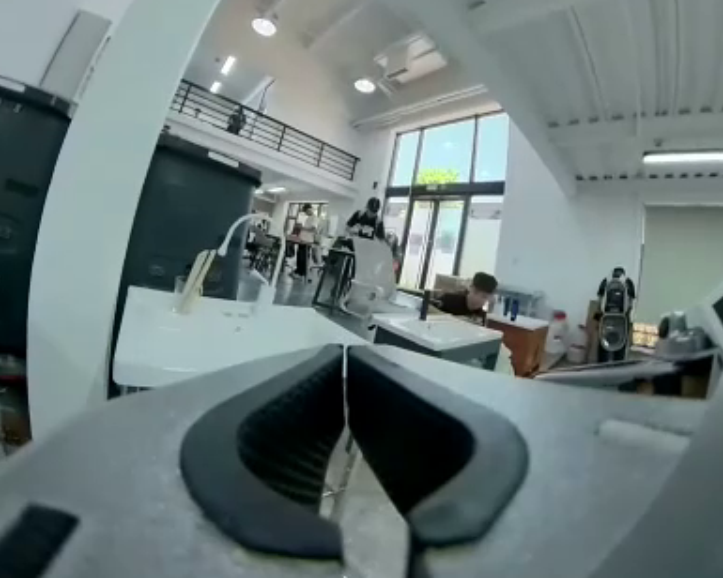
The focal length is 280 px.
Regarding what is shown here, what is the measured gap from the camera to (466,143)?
5.454m

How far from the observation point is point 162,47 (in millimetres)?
454

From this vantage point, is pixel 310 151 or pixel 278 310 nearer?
pixel 278 310

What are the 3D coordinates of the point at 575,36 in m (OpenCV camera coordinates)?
(1.650, -1.702, 1.260)

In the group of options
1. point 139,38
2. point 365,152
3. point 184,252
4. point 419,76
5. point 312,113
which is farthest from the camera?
point 365,152

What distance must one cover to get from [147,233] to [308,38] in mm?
6732

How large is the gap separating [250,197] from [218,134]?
5022 millimetres

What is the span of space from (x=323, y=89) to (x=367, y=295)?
6.225m

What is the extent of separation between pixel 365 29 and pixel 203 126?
3961 mm

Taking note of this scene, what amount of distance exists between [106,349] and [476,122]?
6.760 m

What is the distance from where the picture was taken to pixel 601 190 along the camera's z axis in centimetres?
371.2

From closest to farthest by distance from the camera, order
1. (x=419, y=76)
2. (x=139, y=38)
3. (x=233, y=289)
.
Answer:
(x=139, y=38) → (x=233, y=289) → (x=419, y=76)

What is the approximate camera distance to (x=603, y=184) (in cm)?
367.9

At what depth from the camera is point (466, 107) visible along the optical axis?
517.9 centimetres

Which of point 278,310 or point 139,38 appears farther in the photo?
point 278,310

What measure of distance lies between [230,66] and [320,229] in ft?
13.416

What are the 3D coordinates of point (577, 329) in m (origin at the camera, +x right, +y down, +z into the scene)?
(3.310, 0.792, 3.981)

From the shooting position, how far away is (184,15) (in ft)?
1.466

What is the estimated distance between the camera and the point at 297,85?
535.2 cm

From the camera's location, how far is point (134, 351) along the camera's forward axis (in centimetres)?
47.4

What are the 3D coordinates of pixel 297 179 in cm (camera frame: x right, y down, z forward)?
(-148.6, -249.6, 608.3)

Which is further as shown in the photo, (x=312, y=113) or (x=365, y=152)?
(x=365, y=152)

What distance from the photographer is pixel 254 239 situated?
16.370 feet
